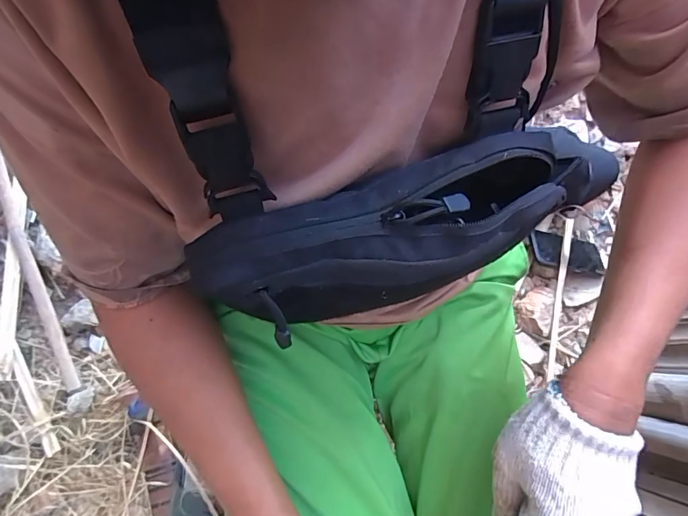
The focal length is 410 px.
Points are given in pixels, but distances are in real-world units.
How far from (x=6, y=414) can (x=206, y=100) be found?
81.4cm

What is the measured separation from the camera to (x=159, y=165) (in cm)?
23.0

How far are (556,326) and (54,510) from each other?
0.962 metres

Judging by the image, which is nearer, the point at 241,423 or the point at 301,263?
the point at 301,263

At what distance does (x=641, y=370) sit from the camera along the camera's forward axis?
0.291 metres

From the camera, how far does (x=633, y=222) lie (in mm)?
338

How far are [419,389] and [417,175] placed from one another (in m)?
0.293

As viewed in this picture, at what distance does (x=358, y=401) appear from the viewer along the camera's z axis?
1.384ft

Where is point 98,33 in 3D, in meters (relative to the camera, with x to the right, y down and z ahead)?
(-0.105, -0.096, 0.177)

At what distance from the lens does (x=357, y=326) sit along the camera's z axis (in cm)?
43.6

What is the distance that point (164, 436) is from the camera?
71.0 centimetres

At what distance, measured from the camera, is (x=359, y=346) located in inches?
18.25

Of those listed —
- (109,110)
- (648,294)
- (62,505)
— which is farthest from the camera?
(62,505)

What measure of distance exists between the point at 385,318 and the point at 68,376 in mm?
632

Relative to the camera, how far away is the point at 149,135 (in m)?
0.217

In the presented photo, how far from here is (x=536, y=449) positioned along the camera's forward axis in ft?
0.939

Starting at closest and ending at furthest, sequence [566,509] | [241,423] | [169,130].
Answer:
[169,130] < [566,509] < [241,423]

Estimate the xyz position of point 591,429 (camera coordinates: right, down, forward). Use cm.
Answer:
(16.5, 11.4, 27.4)

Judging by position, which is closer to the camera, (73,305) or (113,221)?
(113,221)

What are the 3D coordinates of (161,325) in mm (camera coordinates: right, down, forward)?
(-149, 55, 337)

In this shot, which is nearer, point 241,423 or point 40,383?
point 241,423

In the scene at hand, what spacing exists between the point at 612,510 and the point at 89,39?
15.45 inches

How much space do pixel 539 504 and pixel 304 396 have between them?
0.209m
